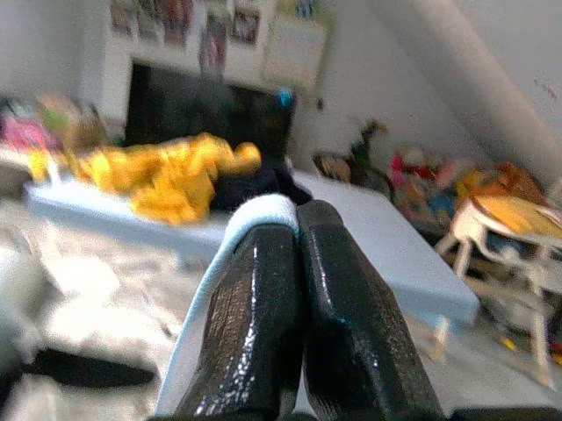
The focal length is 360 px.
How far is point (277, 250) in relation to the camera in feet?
0.225

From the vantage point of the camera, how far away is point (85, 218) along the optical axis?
631 mm

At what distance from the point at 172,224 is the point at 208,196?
109 mm

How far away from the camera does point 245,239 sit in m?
0.075

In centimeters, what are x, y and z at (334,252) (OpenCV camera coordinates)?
(1.0, 0.8, 6.8)

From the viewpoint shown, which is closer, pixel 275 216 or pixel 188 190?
pixel 275 216

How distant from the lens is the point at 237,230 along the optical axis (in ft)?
0.258

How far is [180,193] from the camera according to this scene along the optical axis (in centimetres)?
68.0

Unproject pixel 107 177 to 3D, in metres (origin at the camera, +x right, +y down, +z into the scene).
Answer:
(-0.355, -0.063, 0.720)

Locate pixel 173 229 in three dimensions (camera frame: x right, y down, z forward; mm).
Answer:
(-187, 37, 612)

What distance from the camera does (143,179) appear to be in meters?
0.726

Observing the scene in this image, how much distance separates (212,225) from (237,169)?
0.172 m

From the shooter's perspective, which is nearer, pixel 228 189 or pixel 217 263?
pixel 217 263

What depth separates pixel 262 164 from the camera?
80.0 cm

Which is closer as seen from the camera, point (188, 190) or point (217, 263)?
point (217, 263)

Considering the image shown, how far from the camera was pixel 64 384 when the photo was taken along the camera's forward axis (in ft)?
0.791

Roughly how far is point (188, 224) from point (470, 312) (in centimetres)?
52.0

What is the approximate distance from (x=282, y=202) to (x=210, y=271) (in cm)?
2.6

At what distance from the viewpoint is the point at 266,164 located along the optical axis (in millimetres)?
793

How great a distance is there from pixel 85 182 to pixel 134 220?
8.00 inches
